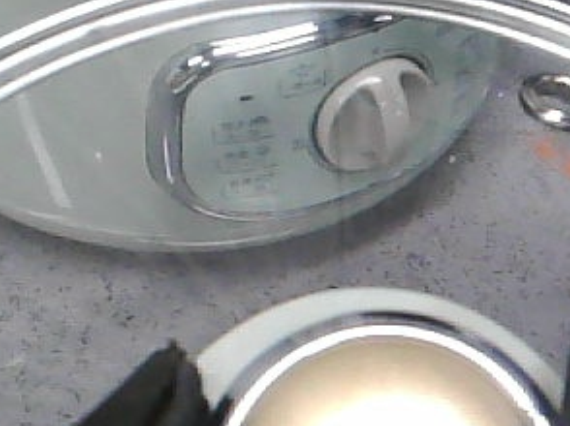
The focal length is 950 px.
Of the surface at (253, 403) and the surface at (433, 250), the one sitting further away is the surface at (433, 250).
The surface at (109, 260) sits 35.8 centimetres from the camera.
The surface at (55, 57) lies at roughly 18.9 centimetres from the camera.
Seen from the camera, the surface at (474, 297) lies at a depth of 34.6 centimetres.
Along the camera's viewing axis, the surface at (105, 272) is 35.5 centimetres out.
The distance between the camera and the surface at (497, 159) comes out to 38.5 centimetres.
